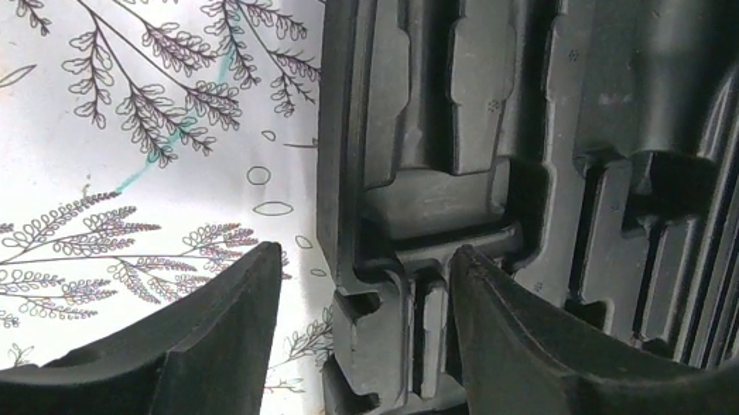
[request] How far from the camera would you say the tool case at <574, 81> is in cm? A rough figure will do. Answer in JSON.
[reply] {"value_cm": 15}
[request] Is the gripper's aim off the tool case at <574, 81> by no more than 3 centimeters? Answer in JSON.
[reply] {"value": false}
